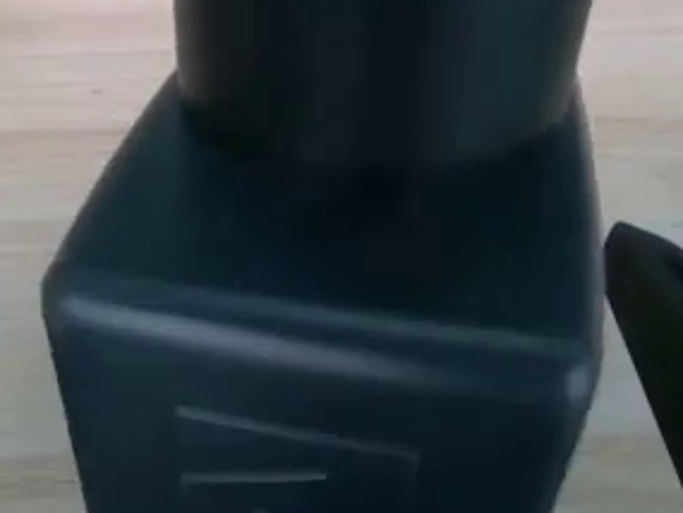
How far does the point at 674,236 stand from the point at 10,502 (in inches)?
7.10

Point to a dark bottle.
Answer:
(319, 451)

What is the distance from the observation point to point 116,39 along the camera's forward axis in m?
0.313

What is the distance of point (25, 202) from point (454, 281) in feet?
0.623

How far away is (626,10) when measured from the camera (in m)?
0.345

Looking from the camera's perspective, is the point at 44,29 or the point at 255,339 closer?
the point at 255,339

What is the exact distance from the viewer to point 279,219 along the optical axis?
6.1cm

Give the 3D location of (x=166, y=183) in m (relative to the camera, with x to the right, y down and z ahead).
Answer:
(-0.015, -0.006, 0.065)

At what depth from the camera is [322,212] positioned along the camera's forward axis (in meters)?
0.062

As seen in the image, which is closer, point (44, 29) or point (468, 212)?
point (468, 212)

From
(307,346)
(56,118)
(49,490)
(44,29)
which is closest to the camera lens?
(307,346)

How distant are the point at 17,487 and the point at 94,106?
15.8 cm

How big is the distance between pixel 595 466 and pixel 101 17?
0.271 metres

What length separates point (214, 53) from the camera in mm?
65

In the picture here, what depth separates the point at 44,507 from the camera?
141 millimetres

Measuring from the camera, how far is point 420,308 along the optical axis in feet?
0.182

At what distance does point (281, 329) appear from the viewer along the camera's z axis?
55mm

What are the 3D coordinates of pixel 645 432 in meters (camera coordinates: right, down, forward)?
(0.062, 0.037, 0.169)
